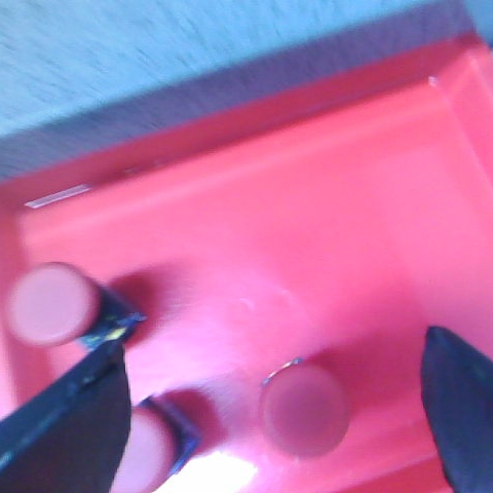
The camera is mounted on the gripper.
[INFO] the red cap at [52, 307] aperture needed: 40 mm.
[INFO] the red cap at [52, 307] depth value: 230 mm.
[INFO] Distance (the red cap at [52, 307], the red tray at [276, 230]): 138 mm.
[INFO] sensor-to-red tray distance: 315 mm.
